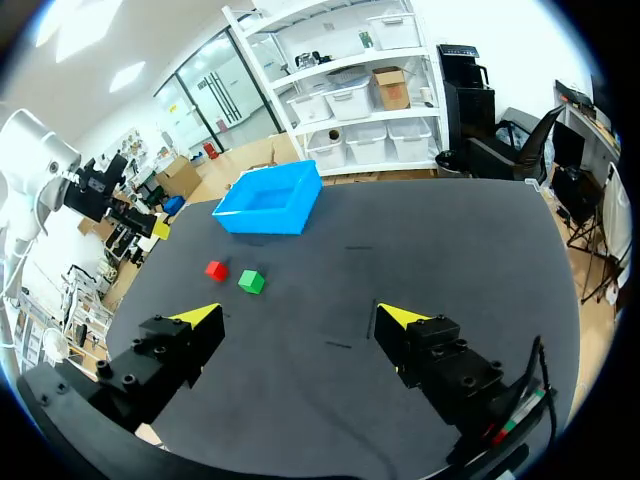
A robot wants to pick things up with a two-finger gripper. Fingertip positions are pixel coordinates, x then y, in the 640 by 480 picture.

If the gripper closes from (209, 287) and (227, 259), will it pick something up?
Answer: Yes

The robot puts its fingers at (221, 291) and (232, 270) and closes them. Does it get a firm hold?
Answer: No

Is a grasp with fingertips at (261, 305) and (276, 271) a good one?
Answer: No

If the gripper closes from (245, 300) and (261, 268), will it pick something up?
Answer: Yes

